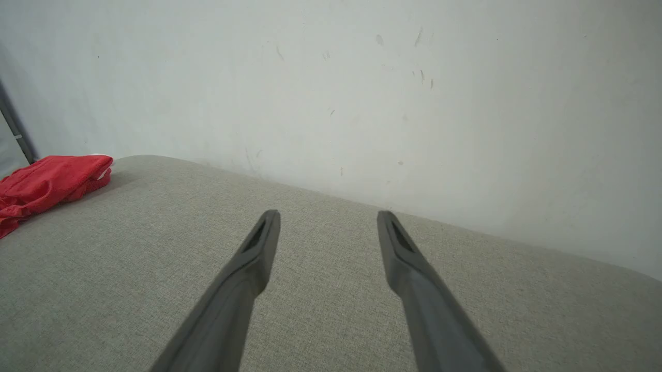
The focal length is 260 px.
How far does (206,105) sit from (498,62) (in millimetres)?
632

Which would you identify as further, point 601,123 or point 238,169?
point 238,169

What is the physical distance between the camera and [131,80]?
28.48 inches

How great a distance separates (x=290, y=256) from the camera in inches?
12.17

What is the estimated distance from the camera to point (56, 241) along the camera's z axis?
1.040 feet

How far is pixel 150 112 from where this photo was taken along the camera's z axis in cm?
75.4

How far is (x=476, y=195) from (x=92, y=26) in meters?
1.078

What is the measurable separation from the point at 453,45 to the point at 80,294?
1.878 feet

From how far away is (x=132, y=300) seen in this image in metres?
0.248

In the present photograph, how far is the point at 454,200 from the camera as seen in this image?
0.502 meters

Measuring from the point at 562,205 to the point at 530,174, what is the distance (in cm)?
8.0

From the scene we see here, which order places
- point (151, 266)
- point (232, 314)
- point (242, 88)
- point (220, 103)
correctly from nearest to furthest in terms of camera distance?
point (232, 314)
point (151, 266)
point (242, 88)
point (220, 103)

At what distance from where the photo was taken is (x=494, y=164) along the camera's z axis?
44.3 cm

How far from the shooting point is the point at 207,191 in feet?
1.458

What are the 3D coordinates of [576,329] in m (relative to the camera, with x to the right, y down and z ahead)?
(0.253, 0.148, 0.246)

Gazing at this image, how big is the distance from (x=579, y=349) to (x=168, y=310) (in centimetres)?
39.3

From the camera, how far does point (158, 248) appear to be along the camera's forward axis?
308 mm

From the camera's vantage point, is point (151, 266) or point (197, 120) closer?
point (151, 266)

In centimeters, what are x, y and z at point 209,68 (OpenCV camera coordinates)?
(-27.8, -27.2, 59.5)

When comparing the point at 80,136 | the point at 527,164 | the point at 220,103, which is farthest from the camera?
the point at 80,136

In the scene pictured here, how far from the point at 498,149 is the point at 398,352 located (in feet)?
1.226

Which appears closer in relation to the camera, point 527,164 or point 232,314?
point 232,314

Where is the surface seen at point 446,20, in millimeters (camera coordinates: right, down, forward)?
(179, -249, 381)
